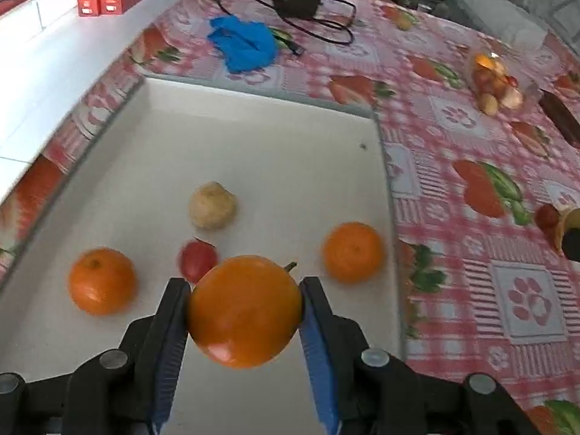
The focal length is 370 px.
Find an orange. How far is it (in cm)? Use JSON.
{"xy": [246, 305], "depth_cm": 9.8}
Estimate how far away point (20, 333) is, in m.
0.174
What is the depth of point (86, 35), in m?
1.759
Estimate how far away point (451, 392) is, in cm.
6.6
